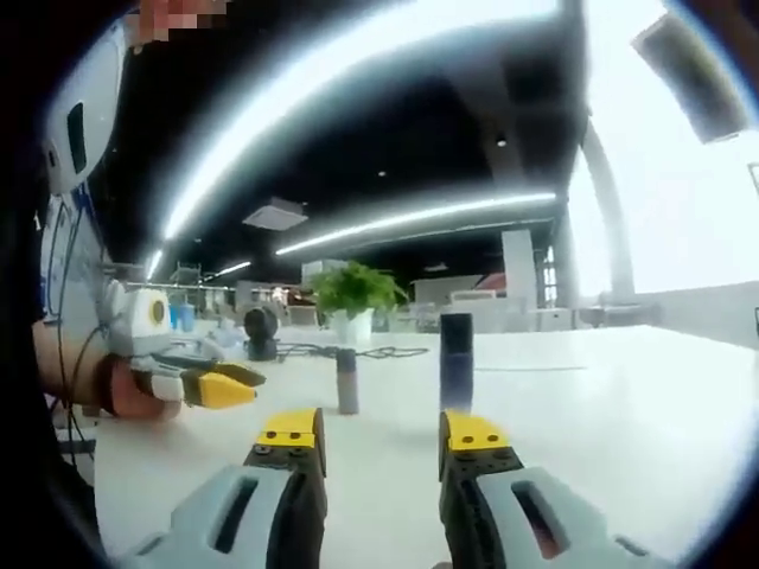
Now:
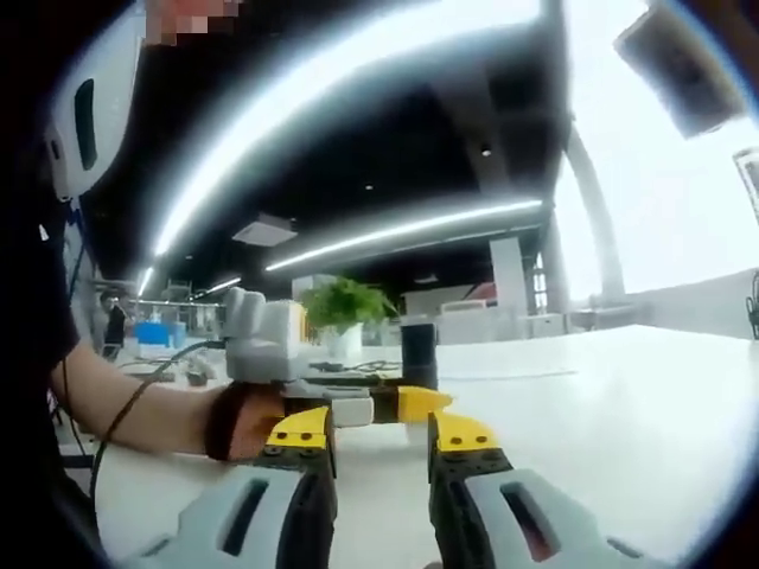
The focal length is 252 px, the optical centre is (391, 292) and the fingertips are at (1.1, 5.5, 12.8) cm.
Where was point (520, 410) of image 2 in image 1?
[527, 403]
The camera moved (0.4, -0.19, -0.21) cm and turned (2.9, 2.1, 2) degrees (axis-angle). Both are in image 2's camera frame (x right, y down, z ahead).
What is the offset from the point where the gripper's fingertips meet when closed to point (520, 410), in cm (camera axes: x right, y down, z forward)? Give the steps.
Same point in image 1: (527, 403)
Lens distortion: too large to triangulate
Depth by eye ≈ 25.9 cm
Right of the camera ≈ 16.0 cm
Down from the camera ≈ 14.7 cm
From the fingertips = (right, down, depth) - fingertips = (16.0, 14.7, 25.9) - (1.1, 5.5, 12.8) = (14.9, 9.2, 13.1) cm
Between the fingers? no
